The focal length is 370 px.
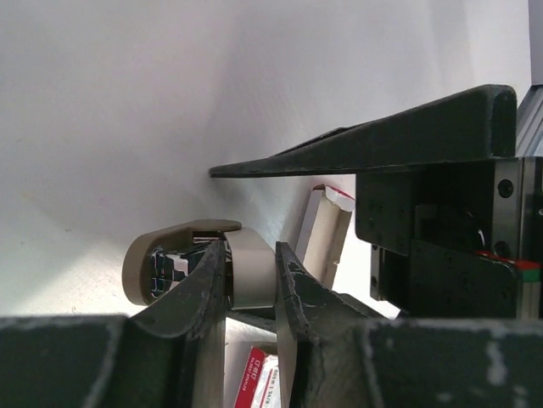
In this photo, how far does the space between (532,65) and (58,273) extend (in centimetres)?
69.7

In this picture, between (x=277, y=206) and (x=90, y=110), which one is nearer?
(x=90, y=110)

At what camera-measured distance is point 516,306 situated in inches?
4.38

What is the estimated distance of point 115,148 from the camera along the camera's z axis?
0.15 m

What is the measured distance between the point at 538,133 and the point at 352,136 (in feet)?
2.00

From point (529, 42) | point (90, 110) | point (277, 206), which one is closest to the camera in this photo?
point (90, 110)

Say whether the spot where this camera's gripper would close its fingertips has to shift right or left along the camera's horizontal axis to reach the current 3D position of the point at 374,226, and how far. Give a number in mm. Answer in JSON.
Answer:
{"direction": "right", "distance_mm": 59}

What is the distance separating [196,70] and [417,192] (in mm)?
113

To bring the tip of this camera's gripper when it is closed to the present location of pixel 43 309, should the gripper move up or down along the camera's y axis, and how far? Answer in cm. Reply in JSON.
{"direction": "down", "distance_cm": 2.2}

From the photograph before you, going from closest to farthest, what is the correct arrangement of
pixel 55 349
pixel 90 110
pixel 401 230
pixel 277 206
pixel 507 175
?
pixel 55 349
pixel 507 175
pixel 90 110
pixel 401 230
pixel 277 206

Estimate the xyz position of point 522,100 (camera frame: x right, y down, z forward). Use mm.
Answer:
(351, -144, 522)

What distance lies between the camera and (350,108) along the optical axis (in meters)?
0.26

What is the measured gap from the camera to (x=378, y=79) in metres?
0.28

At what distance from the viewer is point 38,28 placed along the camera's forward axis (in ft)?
0.41

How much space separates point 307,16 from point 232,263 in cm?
16.5

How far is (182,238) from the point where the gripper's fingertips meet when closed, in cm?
3.7

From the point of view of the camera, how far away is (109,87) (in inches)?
5.69

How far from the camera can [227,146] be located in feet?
0.62

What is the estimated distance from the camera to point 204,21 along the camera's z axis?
170 millimetres

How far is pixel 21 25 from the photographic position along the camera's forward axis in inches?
4.80

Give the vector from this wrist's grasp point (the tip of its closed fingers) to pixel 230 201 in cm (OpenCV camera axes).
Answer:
(-1.4, -2.0, 4.5)

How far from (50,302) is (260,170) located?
0.10m

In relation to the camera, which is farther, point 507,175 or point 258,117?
point 258,117

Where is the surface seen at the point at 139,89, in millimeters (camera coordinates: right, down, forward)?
(-56, -48, 153)

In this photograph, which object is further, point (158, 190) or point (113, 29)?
point (158, 190)

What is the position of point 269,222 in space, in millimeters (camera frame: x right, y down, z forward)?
(-1, 11, 215)

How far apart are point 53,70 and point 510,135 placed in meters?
0.15
